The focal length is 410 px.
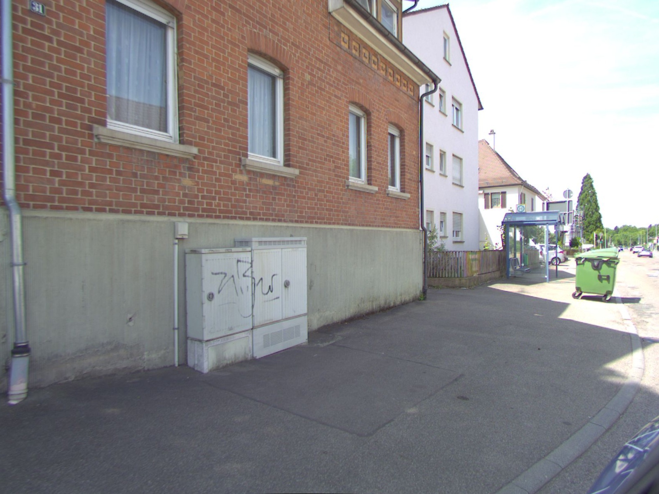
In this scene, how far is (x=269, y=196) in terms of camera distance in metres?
5.91

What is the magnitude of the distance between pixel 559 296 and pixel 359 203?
7875 millimetres

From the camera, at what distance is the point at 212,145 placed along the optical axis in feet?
16.5

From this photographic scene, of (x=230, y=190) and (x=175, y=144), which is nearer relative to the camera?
(x=175, y=144)

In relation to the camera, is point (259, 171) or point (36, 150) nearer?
point (36, 150)

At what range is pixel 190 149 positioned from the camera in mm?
4634

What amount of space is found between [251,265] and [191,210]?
953 millimetres

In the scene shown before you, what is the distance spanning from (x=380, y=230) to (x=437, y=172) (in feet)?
32.4

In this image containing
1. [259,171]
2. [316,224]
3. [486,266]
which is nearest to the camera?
[259,171]

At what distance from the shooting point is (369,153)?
28.0 feet

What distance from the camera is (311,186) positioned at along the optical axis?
678 centimetres

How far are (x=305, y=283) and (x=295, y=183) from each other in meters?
1.53

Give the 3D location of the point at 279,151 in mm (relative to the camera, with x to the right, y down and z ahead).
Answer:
(-784, -1444, 6391)

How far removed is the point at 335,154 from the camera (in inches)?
290

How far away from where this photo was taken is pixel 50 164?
352cm

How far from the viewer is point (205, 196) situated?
496cm

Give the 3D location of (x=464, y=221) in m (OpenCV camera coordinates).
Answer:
(6.66, -1.23, 20.59)

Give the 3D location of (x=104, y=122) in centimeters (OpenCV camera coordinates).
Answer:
(-230, -123, 408)

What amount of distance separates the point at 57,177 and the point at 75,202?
0.86 ft

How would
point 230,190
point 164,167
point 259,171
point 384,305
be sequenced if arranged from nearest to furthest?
point 164,167 → point 230,190 → point 259,171 → point 384,305

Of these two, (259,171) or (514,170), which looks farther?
(514,170)

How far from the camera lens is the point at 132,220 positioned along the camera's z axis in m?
4.08

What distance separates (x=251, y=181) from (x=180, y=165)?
115 centimetres
